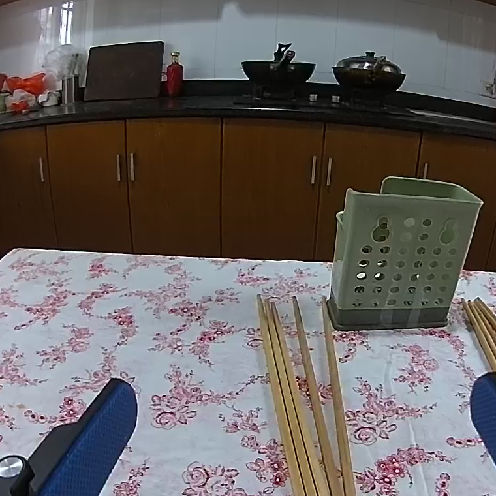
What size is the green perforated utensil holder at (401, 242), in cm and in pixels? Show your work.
True size: about 15.6 cm
Edges: (396, 328), (412, 178)
Size in pixels = sqrt((412 - 396)^2 + (328 - 178)^2) = 151 px
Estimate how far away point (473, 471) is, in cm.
24.2
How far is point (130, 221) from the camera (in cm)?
152.7
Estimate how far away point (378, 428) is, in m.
0.28
